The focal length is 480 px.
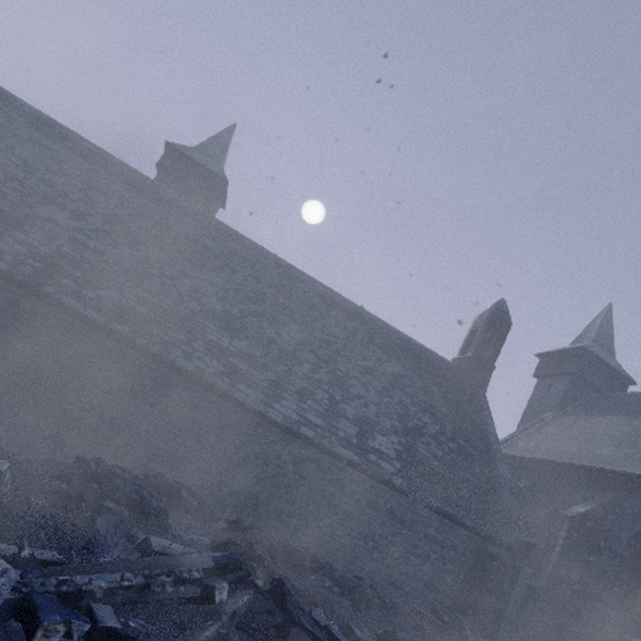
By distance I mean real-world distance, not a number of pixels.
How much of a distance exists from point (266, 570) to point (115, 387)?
23.6 feet

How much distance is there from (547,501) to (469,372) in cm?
640

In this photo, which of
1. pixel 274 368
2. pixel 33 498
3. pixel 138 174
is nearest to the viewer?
pixel 33 498

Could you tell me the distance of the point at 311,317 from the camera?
59.2ft

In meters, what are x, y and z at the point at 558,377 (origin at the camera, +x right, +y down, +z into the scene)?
(14.62, 3.53, 27.94)

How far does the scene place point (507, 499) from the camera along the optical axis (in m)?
14.8

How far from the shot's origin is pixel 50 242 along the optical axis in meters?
13.9

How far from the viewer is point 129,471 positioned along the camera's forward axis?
8567mm

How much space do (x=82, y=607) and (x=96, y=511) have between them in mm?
1823

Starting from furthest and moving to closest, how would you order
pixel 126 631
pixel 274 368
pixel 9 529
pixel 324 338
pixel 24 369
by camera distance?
1. pixel 324 338
2. pixel 274 368
3. pixel 24 369
4. pixel 9 529
5. pixel 126 631

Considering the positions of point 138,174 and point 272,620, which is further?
point 138,174

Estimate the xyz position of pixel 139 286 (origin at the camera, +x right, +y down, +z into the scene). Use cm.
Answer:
(-513, -93, 1441)

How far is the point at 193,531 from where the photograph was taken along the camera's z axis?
776 centimetres

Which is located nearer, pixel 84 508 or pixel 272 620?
pixel 272 620

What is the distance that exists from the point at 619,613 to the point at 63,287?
18.7 metres

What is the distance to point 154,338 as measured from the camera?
13.0 m

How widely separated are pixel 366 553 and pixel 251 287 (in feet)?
31.9

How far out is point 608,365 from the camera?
1056 inches

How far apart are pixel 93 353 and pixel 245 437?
14.1 ft

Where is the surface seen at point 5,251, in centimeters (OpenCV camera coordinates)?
(-778, -166, 1284)

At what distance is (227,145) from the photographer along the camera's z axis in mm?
34391

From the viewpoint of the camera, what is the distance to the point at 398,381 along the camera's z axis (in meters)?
17.6

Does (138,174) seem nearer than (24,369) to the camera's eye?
No
